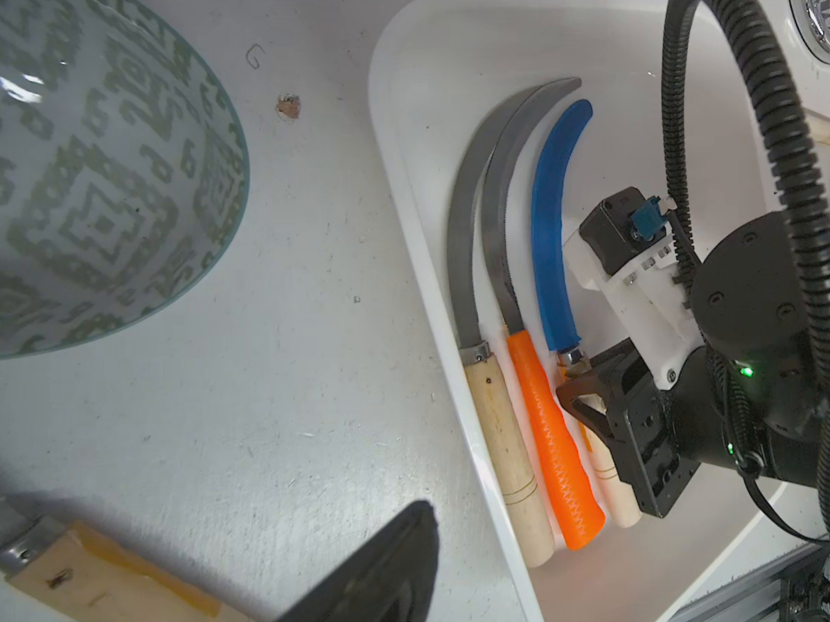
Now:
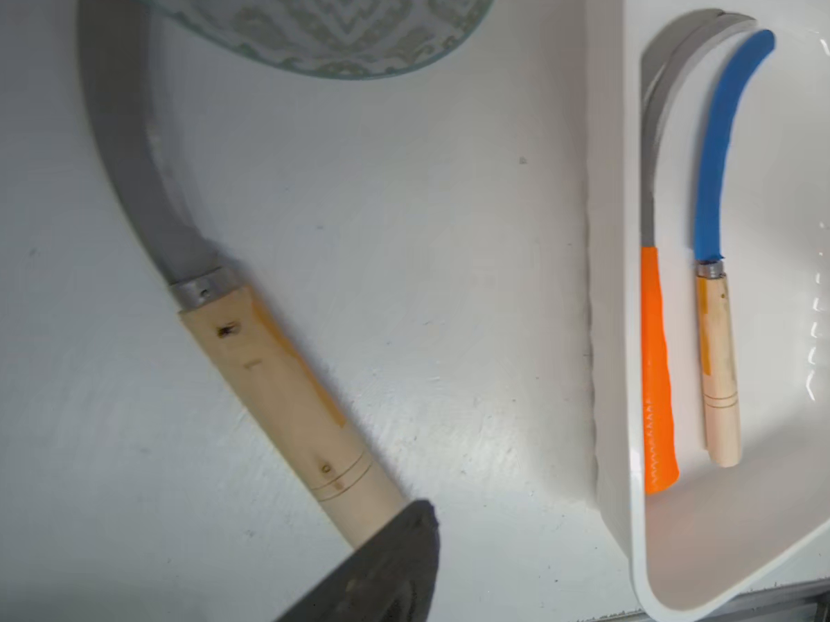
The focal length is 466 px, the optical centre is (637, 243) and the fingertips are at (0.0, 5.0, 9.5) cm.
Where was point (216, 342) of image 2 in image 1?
[51, 594]
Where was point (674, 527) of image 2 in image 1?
[583, 589]
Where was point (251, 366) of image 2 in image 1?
[95, 602]
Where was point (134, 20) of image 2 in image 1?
out of view
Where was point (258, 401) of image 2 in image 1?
out of view
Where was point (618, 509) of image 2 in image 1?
[520, 595]
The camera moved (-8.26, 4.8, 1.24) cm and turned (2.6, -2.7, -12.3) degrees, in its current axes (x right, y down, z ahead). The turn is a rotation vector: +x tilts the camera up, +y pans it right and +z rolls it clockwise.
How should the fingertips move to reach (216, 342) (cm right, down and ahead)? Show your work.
In image 1: (51, 594)
Lens distortion: small
Corrected for the turn = (51, 594) rotated by (-2.6, 2.7, 12.3) degrees = (29, 477)
Shift in x = 29 - 216 = -187 px
Pixels from centre = 29 - 637 = -608 px
Depth = (focal length × move right - pixels from centre × move ahead) / shift = (466 × (-8.26) - (-608) × 1.24) / (-187) = (-3849.16 - (-753.92)) / (-187) = -3095.24 / (-187) = 16.6 cm
Right of the camera ≈ -15.2 cm
Down from the camera ≈ 3.3 cm
Offset = (right, down, depth) - fingertips = (-15.2, 3.3, 16.6) - (0.0, 5.0, 9.5) = (-15.2, -1.7, 7.1) cm
Between the fingers? no
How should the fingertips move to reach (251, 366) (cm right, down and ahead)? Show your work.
In image 1: (95, 602)
Lens distortion: small
Corrected for the turn = (95, 602) rotated by (-2.6, 2.7, 12.3) degrees = (66, 495)
Shift in x = 66 - 251 = -185 px
Pixels from centre = 66 - 637 = -571 px
Depth = (focal length × move right - pixels from centre × move ahead) / shift = (466 × (-8.26) - (-571) × 1.24) / (-185) = (-3849.16 - (-708.04)) / (-185) = -3141.12 / (-185) = 17.0 cm
Right of the camera ≈ -14.3 cm
Down from the camera ≈ 4.2 cm
Offset = (right, down, depth) - fingertips = (-14.3, 4.2, 17.0) - (0.0, 5.0, 9.5) = (-14.3, -0.8, 7.5) cm
Between the fingers? no
